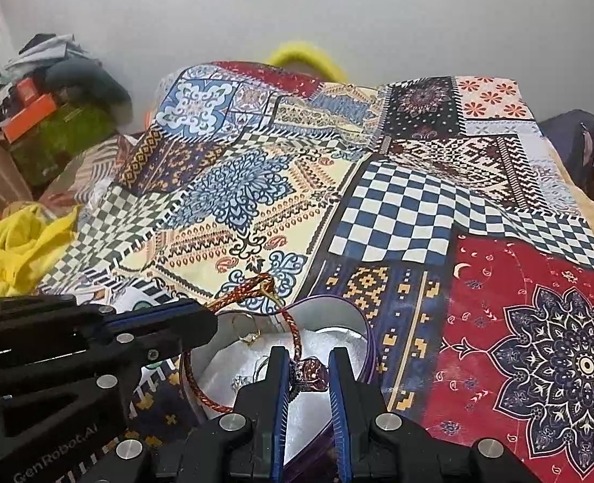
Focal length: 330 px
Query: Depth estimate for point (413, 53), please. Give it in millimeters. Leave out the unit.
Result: 1079
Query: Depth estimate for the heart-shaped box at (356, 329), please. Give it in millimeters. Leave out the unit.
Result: 158
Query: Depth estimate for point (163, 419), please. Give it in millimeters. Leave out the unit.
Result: 163
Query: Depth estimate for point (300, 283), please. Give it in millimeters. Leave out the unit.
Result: 226
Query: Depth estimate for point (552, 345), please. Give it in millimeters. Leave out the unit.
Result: 139
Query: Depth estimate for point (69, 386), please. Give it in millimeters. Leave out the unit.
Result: 76
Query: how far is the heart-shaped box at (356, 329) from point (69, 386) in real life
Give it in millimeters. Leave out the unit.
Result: 128
